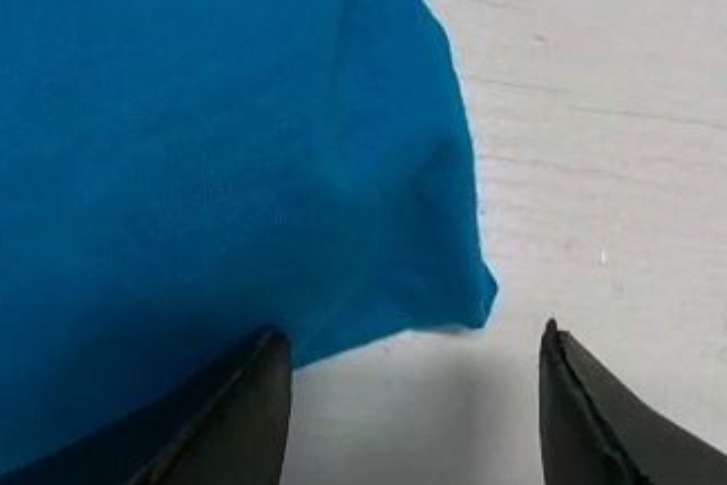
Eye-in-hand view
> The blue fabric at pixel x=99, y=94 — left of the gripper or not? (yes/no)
Yes.
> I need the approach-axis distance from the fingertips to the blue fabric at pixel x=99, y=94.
Close to 1.5 centimeters.
